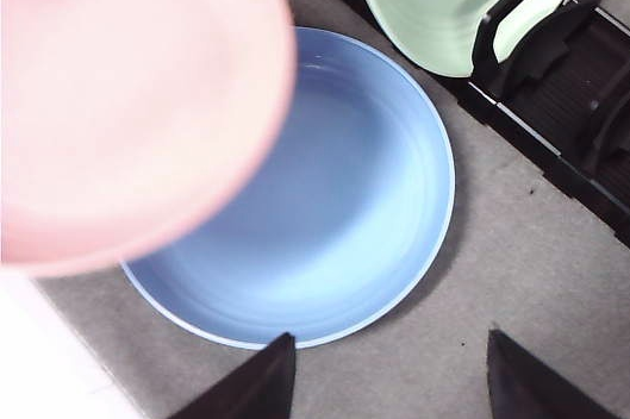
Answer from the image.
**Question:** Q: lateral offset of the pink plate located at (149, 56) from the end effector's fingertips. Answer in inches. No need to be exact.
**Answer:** Left: 5 inches.

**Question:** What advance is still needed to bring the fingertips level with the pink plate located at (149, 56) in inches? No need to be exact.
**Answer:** Roughly 7 inches.

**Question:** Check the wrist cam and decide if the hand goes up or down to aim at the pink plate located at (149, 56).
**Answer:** Up.

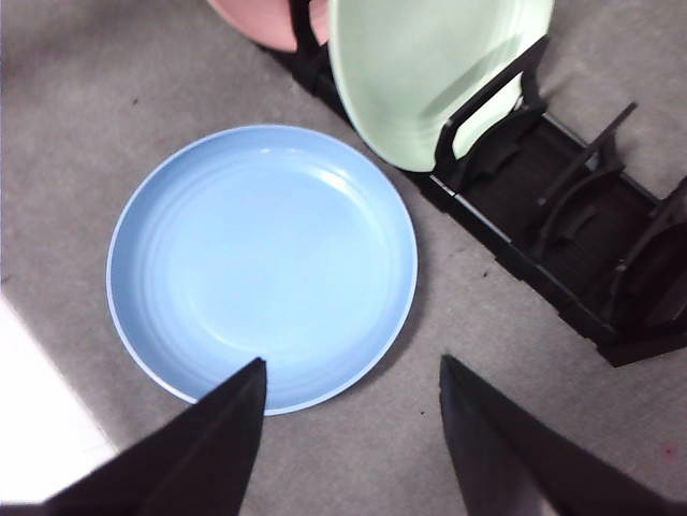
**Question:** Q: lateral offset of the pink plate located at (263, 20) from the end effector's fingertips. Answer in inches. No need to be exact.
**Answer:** Left: 3 inches.

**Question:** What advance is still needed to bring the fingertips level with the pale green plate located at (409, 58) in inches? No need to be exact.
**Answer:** Roughly 10 inches.

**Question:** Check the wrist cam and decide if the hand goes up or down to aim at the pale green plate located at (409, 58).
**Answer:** Up.

